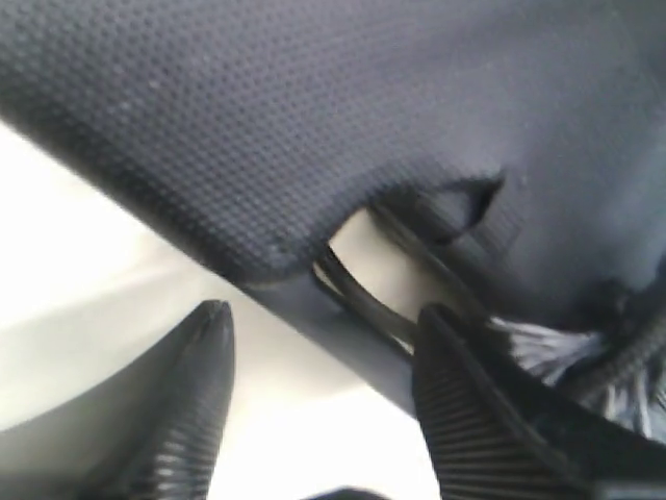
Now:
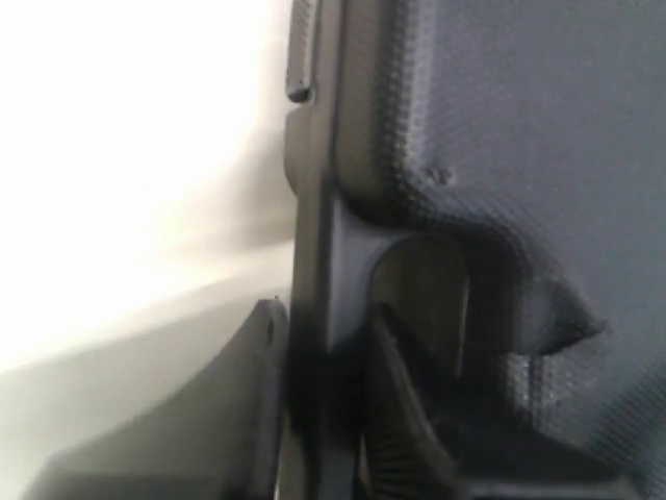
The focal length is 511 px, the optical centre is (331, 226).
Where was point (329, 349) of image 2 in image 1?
on the gripper
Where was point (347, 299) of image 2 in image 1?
moved
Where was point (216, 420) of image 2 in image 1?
on the gripper
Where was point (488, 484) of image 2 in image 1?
on the gripper
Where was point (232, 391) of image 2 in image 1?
on the gripper
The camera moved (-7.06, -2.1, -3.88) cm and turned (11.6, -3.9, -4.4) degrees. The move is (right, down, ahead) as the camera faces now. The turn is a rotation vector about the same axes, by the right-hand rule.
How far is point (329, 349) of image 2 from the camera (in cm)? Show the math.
Match in image 1: it moves with the camera, so can't triangulate
Depth by eye: about 9.8 cm
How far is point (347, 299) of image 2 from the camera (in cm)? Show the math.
Match in image 1: it moved, so can't triangulate
Depth by eye: about 9.9 cm
